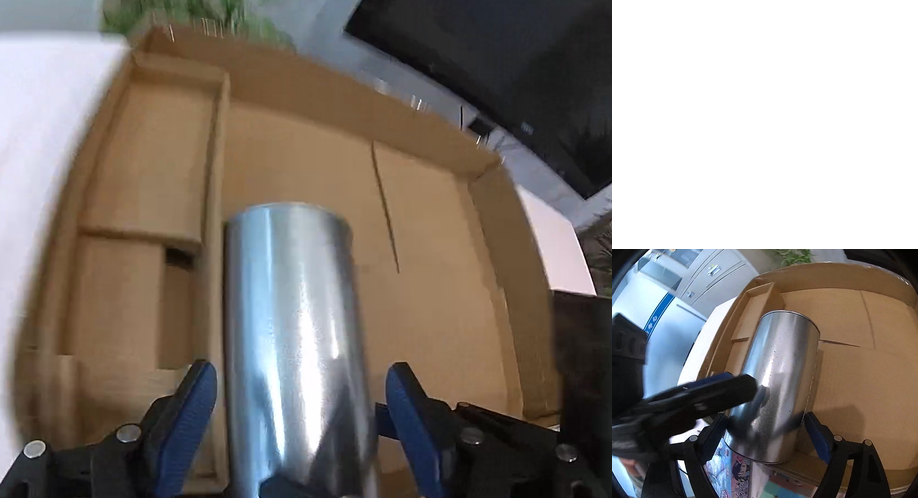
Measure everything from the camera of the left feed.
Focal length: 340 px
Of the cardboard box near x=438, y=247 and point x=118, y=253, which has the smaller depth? point x=118, y=253
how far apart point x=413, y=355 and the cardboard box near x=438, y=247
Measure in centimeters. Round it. approximately 13 cm
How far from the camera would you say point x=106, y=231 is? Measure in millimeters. approximately 155 mm
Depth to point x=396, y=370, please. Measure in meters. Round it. approximately 0.10 m
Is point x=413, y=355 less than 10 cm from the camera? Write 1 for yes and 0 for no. 0
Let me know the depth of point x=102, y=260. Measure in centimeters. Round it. approximately 15 cm
